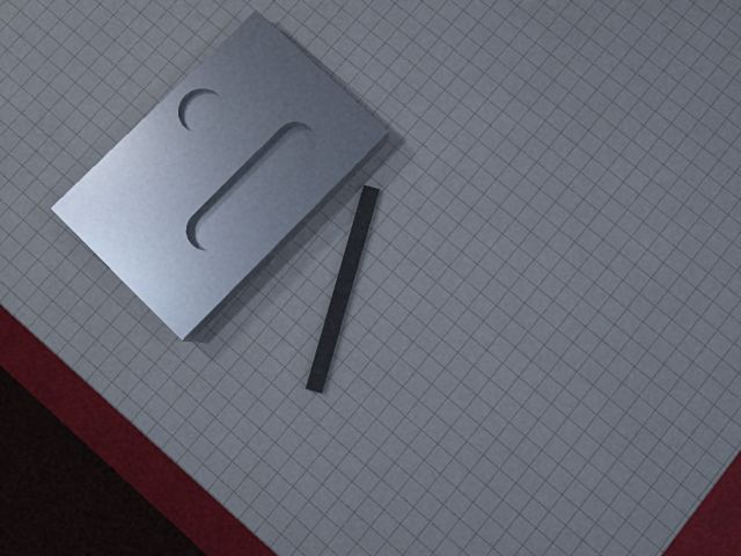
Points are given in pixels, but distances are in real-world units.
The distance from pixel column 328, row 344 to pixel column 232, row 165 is 14.9 centimeters.
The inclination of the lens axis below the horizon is 83 degrees.
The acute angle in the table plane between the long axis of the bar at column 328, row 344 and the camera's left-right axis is 74 degrees.
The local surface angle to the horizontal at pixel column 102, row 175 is 0 degrees.
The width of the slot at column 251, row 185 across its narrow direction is 3.1 centimeters.
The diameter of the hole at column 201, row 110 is 3.5 centimeters.
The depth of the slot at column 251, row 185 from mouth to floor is 0.7 centimeters.
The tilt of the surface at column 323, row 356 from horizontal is 1 degree.
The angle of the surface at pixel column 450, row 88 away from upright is 90 degrees.
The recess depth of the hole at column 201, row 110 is 0.4 centimeters.
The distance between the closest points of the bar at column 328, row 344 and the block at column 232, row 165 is 1.1 centimeters.
